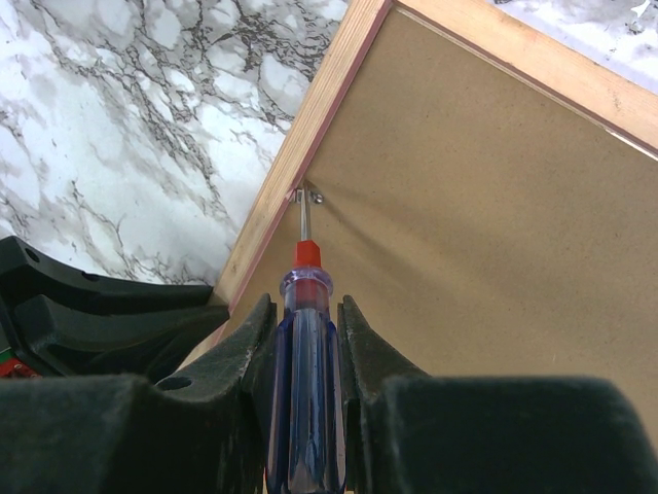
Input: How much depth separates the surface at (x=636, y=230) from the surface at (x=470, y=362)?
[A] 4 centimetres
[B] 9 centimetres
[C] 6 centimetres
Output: [A] 4 centimetres
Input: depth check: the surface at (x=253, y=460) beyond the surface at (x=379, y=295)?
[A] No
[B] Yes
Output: [A] No
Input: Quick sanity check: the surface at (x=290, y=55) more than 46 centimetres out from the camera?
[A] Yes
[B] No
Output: [B] No
